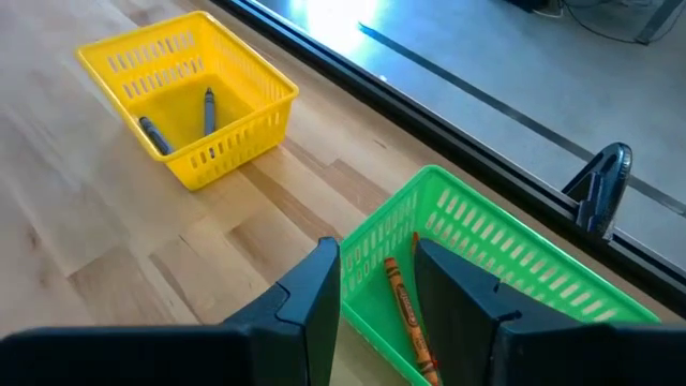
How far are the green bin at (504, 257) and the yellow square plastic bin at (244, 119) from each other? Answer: 19.7cm
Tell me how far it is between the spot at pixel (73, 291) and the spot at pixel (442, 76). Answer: 188.3cm
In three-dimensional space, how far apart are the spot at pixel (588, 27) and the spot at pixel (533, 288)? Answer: 273.9cm
